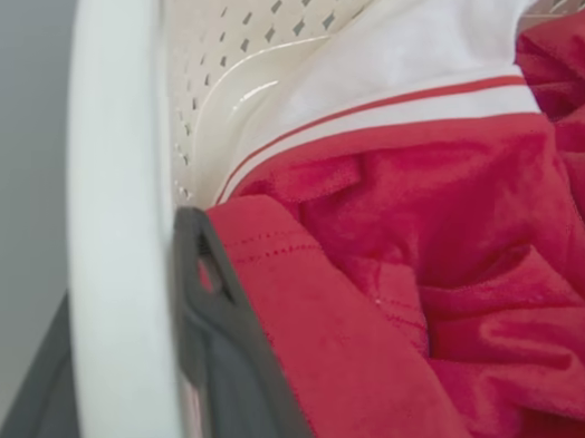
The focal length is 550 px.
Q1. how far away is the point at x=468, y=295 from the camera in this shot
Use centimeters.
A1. 19 centimeters

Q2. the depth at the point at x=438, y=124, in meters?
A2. 0.18 meters

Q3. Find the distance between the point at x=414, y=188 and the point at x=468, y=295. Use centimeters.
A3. 4 centimeters

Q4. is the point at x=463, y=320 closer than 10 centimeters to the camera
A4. no

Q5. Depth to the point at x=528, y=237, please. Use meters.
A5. 0.19 meters

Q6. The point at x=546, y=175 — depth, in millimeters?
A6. 187 millimeters

